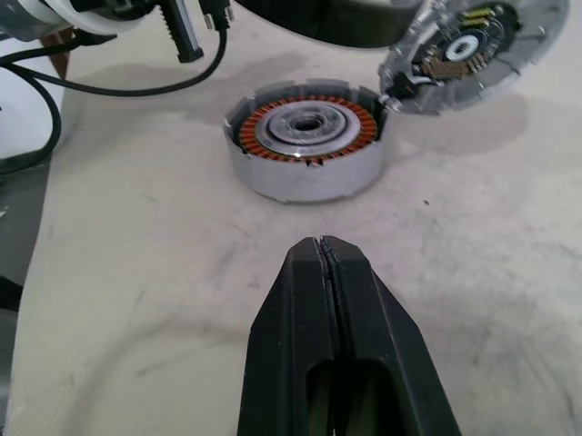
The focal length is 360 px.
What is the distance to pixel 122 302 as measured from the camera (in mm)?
161

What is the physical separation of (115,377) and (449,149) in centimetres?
20.0

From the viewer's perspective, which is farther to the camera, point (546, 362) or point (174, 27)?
point (174, 27)

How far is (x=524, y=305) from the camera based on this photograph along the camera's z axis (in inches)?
5.50

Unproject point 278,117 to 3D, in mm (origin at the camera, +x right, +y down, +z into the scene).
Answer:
(-5, -56, 200)

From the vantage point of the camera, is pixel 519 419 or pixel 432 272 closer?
pixel 519 419

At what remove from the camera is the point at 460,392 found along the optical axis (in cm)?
11.8

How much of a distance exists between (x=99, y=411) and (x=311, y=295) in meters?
0.106

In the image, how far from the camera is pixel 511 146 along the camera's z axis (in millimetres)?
204

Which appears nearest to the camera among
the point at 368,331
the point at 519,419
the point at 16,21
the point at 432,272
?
the point at 368,331

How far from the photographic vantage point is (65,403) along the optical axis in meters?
0.128

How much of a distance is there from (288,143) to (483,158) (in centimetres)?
11.0

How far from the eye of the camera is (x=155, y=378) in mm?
133

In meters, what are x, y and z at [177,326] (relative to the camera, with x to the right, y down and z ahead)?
(-0.045, 0.045, 0.149)

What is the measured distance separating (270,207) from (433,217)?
3.20 inches

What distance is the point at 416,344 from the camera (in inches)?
2.47

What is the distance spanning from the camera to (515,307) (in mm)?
140

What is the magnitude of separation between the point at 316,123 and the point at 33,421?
178mm

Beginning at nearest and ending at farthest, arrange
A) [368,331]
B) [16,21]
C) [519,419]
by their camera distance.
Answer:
[368,331], [519,419], [16,21]

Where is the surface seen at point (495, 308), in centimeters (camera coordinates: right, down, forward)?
(8.1, 3.5, 14.0)

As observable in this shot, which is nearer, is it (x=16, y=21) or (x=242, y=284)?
(x=242, y=284)

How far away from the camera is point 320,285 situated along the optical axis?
0.232 ft

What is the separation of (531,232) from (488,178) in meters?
0.037
